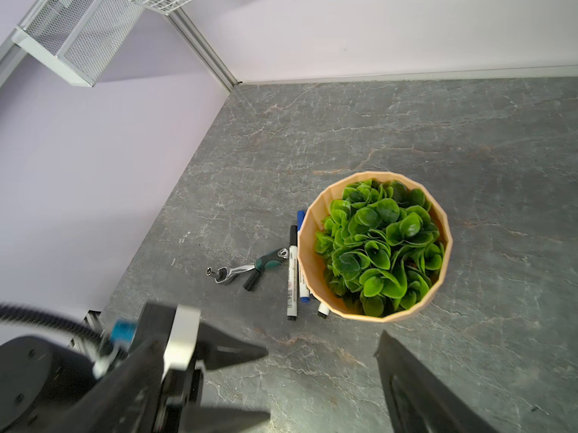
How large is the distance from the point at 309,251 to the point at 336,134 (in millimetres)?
261

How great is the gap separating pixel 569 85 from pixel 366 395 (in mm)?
419

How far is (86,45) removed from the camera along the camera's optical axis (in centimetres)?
38.6

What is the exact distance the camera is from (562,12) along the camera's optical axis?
0.302 m

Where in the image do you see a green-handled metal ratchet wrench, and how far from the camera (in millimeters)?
(248, 267), 443 millimeters

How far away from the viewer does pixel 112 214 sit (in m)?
0.611

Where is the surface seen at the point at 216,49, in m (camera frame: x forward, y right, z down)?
(0.664, -0.199, -0.428)

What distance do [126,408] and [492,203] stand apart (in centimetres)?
38.1

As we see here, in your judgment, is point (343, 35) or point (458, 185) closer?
point (458, 185)

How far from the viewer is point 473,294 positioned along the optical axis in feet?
0.961

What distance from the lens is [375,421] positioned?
11.47 inches

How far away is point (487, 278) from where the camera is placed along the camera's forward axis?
292 mm

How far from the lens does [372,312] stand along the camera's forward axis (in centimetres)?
24.5

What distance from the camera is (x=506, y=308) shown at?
0.277 meters

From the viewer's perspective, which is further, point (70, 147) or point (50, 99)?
point (70, 147)

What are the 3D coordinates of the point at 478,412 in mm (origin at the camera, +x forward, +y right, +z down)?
(259, 176, 173)

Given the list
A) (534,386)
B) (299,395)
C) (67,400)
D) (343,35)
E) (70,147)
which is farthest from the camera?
(70,147)

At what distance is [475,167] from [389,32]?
245mm
